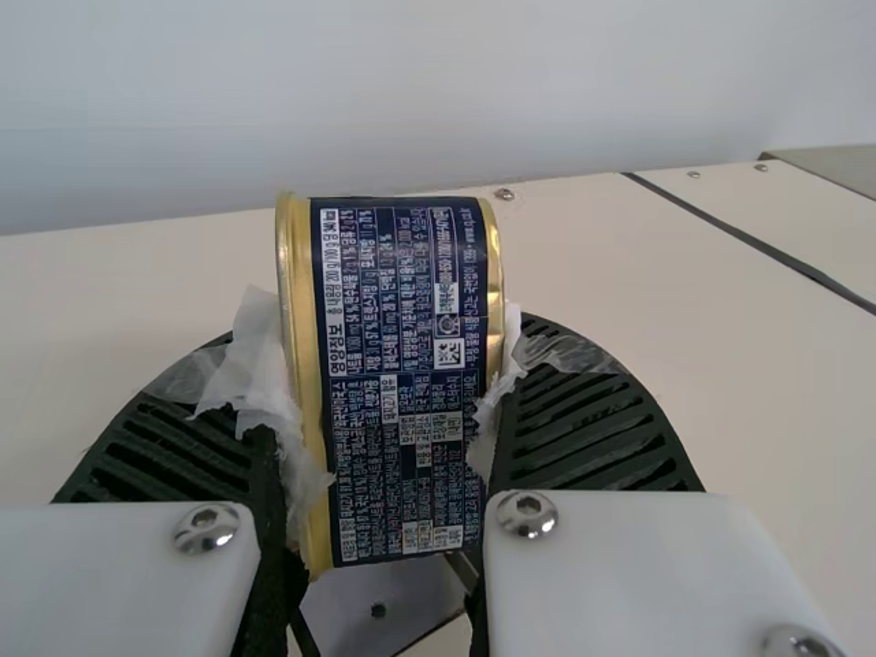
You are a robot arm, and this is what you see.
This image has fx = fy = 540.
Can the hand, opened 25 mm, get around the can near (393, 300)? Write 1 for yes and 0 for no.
0
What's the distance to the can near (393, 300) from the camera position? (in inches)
The can near (393, 300) appears at a camera distance of 4.2 in.
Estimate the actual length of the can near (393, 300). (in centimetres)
The real-world length of the can near (393, 300) comes to approximately 7.7 cm.
